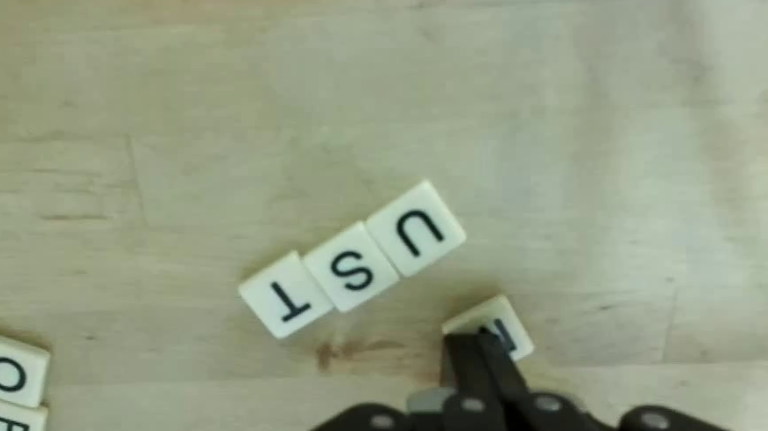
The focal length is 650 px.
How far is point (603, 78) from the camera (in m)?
0.14
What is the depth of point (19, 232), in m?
0.17
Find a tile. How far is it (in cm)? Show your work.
Position in the image: (415, 228)
Edge pixels: (384, 251), (448, 208)
Span in the image = √((448 - 384)² + (251 - 208)²) = 77 px
Physical span ≈ 1.9 cm
Depth = focal length · physical span / span in the image = 650 · 1.9 / 77 = 16.0 cm
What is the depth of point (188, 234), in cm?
16.4
